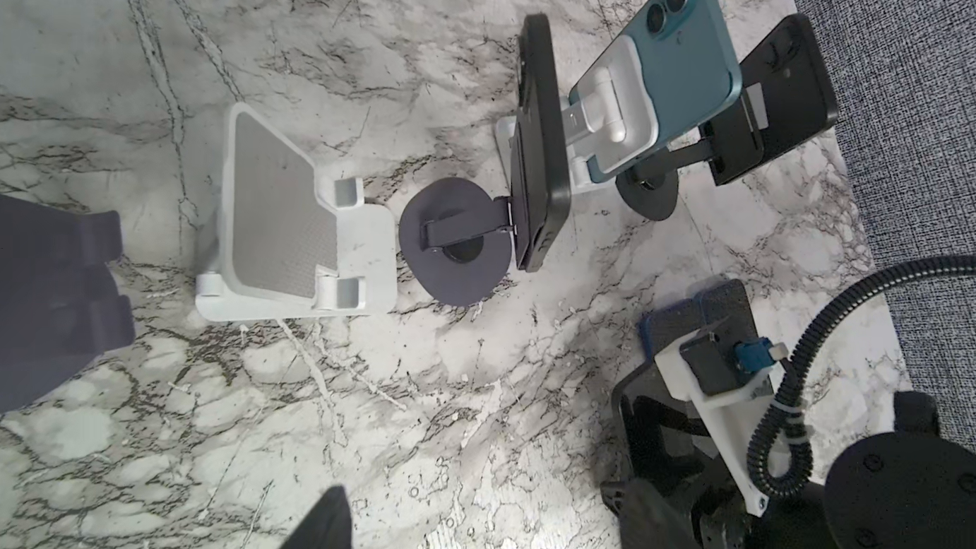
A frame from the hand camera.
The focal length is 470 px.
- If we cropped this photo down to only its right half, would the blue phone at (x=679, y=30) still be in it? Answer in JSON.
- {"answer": "yes"}
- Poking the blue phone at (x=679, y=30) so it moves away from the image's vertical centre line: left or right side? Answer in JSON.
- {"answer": "left"}
